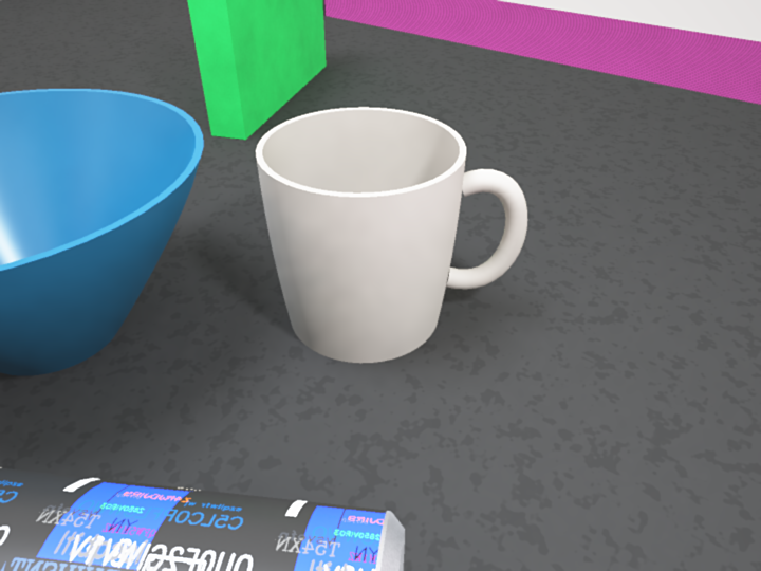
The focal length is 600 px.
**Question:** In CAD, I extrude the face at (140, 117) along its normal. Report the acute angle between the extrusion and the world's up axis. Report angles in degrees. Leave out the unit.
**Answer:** 67

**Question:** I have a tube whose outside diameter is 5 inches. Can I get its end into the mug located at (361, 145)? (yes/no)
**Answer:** No.

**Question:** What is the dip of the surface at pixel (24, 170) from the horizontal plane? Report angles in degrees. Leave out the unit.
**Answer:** 59

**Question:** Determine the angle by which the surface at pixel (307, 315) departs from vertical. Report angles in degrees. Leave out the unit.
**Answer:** 6

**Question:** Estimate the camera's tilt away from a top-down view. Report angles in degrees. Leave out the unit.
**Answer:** 53

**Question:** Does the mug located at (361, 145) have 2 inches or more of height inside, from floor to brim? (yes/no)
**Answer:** Yes.

